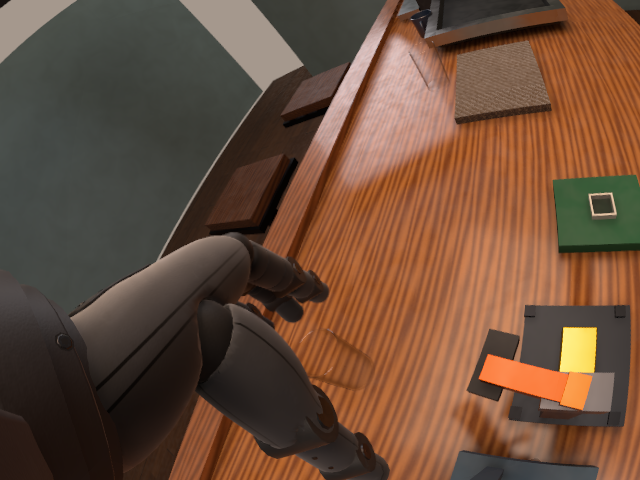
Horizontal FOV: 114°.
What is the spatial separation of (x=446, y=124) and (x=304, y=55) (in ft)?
11.915

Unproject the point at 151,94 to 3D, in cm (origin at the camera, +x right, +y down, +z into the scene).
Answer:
(-231.7, -200.0, 369.4)

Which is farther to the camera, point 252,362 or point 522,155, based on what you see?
point 522,155

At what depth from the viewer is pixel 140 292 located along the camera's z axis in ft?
0.227

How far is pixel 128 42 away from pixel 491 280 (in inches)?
195.47

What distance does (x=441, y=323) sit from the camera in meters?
0.459

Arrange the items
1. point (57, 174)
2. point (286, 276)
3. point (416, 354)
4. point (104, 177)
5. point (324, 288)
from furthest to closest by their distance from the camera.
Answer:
point (104, 177), point (57, 174), point (416, 354), point (324, 288), point (286, 276)

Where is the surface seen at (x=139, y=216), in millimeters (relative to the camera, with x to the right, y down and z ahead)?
(-2291, -298, 3639)

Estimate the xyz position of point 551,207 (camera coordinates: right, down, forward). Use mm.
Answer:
(386, -54, 438)

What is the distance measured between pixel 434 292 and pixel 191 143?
4.501 m

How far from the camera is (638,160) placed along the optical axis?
357 mm

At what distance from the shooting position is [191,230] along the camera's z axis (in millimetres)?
3613

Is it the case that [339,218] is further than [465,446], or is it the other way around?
[339,218]

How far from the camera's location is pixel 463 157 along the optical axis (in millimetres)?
610

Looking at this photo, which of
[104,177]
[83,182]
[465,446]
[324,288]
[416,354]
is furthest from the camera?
[104,177]

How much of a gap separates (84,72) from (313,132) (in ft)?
10.135

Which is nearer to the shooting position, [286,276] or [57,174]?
[286,276]

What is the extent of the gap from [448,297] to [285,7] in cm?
386.4

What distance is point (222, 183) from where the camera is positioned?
3830mm

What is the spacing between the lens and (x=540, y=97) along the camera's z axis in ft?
1.765

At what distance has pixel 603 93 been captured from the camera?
45.7cm

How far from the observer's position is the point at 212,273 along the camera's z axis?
0.095 m

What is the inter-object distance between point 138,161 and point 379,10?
11.186 feet
